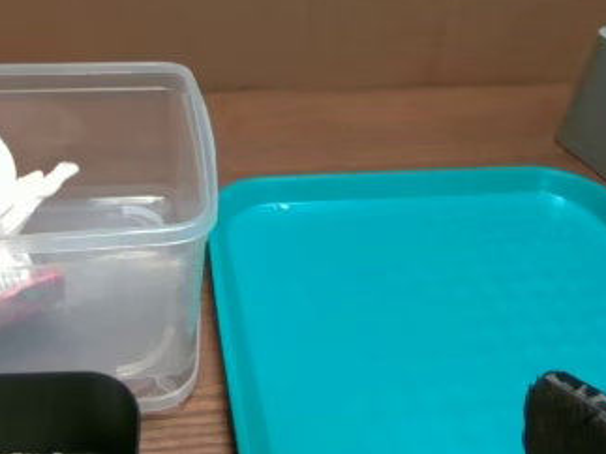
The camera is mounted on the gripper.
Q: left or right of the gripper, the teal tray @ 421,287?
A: right
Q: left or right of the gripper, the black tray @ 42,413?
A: left
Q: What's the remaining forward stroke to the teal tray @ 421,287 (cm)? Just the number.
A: 24
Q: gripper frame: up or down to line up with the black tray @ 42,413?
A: down
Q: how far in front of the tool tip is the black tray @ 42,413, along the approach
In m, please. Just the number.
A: 0.11
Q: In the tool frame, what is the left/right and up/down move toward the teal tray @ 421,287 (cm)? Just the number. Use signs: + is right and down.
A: 11, 15
